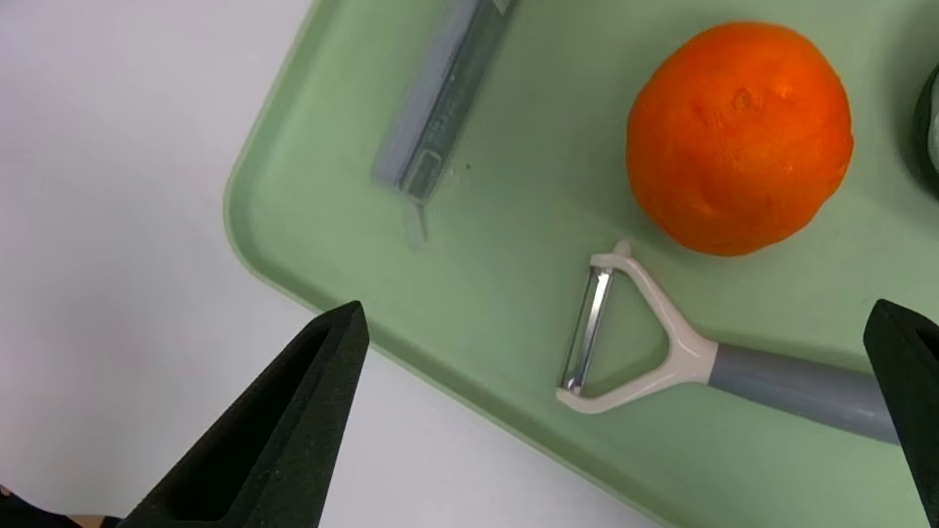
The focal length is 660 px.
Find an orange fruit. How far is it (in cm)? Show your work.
Position in the image: (738, 148)
Opposite edges: (663, 63), (815, 215)
Size in pixels = √((815 - 663)² + (215 - 63)²) = 215 px
Real size ≈ 6.7 cm
Depth = focal length · real size / size in pixels = 660 · 6.7 / 215 = 20.6 cm
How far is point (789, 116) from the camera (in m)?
0.188
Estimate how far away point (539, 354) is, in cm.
27.8
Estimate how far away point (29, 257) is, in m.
0.319
